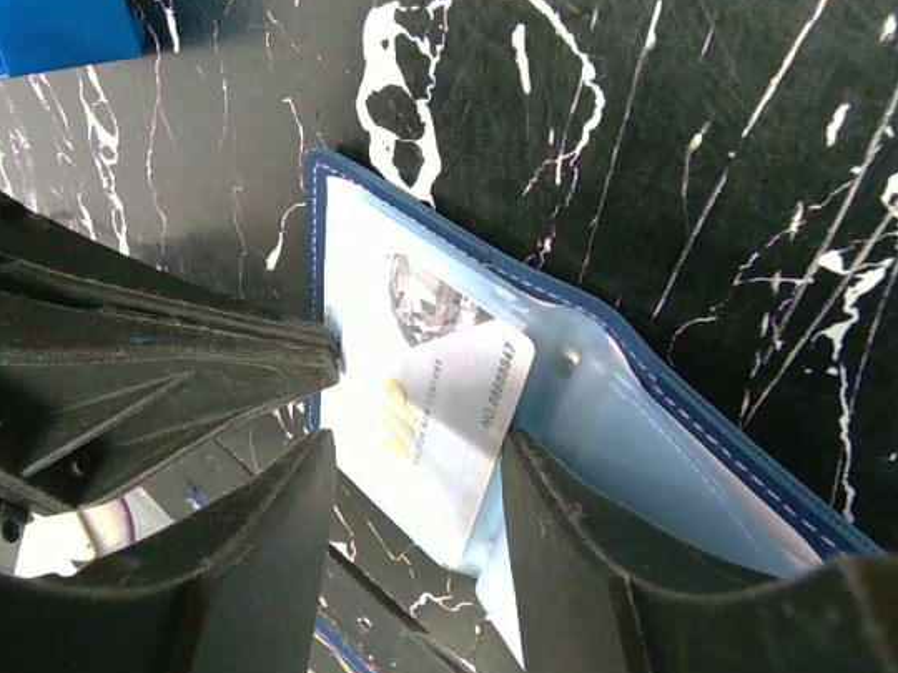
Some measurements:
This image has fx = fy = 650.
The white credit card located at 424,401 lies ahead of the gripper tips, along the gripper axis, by 1.3 cm.
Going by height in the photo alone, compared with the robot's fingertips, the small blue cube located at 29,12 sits higher.
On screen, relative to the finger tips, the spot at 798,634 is lower.
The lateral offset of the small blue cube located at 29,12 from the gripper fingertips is 10.3 cm left.
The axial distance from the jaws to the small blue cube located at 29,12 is 9.8 cm.
